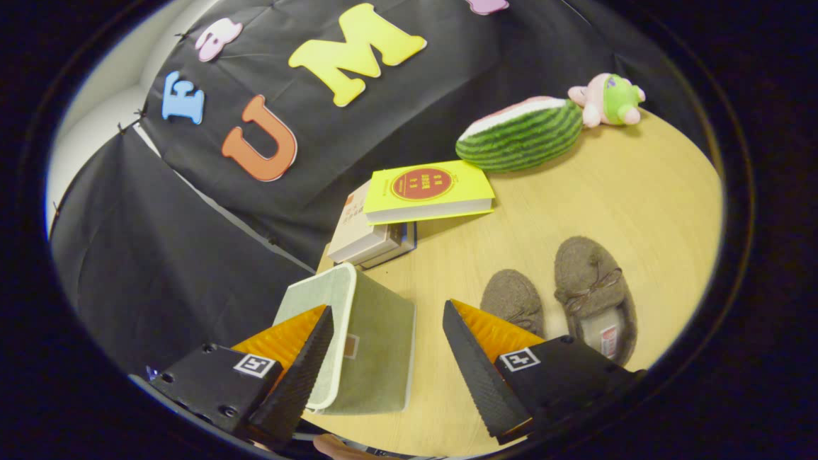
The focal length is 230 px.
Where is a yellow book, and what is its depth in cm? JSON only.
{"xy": [435, 190], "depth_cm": 45.5}
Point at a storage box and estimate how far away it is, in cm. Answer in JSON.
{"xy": [362, 345], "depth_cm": 23.7}
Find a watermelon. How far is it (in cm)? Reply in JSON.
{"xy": [520, 136], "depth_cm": 34.6}
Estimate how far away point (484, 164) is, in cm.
45.0
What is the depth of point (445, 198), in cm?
42.7
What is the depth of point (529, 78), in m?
0.46
